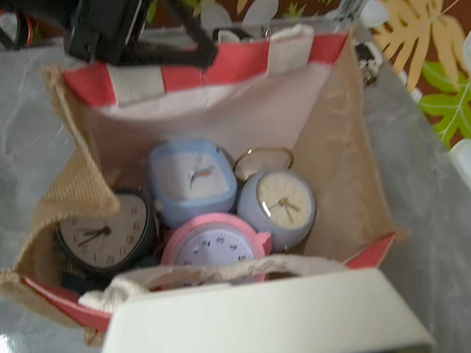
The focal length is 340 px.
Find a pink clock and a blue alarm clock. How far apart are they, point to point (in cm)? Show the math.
Pink clock: pixel (216, 238), depth ≈ 34.9 cm
Blue alarm clock: pixel (192, 179), depth ≈ 36.6 cm
Difference in the image plane ≈ 6.4 cm
Depth difference = 36.6 - 34.9 = 1.7 cm
Distance = √(difference in the image plane² + depth difference²) = √(6.4² + 1.7²) = 6.6 cm
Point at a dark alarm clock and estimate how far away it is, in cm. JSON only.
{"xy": [104, 244], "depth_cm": 31.3}
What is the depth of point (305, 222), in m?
0.374
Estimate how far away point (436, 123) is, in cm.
65.0
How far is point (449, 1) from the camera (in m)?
0.577
